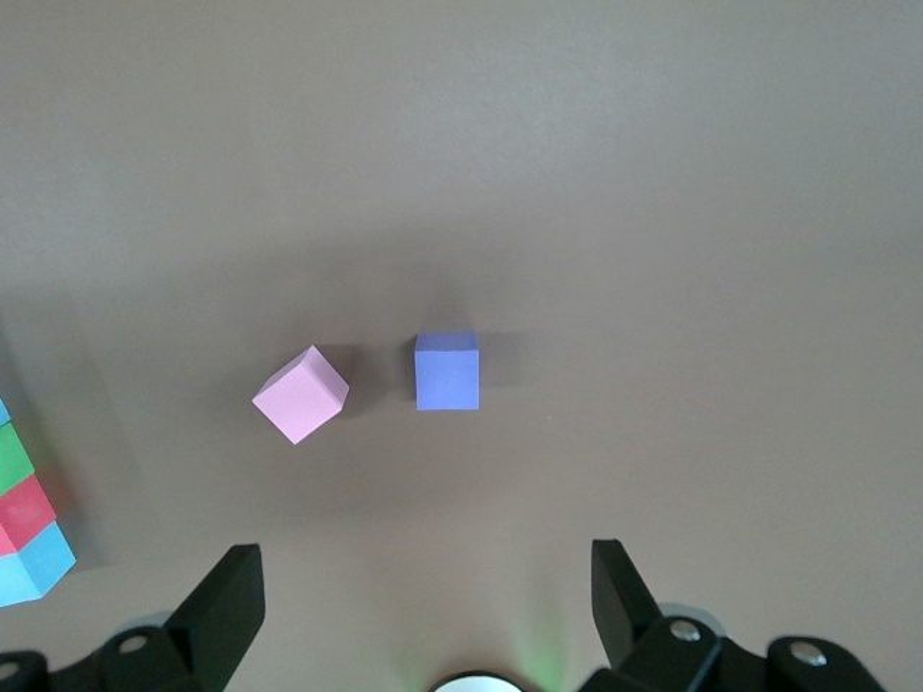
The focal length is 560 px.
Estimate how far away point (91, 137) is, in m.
0.51
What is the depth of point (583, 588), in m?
0.68
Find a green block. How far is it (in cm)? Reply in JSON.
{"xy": [18, 469], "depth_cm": 58.3}
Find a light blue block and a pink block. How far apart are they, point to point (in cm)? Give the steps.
Light blue block: at (447, 356), depth ≈ 52.1 cm
Pink block: at (306, 392), depth ≈ 52.3 cm
Offset across the image ≈ 13.7 cm
Depth offset = 52.3 - 52.1 = 0.2 cm
Distance = √(offset across the image² + depth offset²) = √(13.7² + 0.2²) = 13.7 cm
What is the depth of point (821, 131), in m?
0.53
